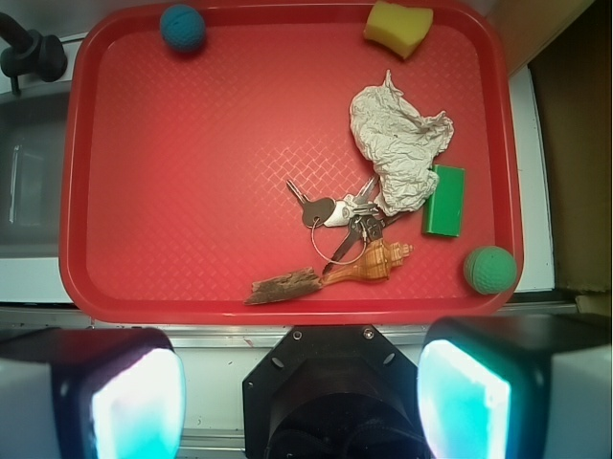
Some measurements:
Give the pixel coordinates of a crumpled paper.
x=400, y=153
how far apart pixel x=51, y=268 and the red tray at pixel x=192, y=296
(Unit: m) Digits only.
0.163
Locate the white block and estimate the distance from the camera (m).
Not in this picture.
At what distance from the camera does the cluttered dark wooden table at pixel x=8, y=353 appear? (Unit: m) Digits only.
No cluttered dark wooden table in this image.
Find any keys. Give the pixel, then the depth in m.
x=328, y=212, 0.301 metres
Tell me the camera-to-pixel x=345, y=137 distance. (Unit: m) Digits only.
0.311
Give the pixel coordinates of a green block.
x=444, y=200
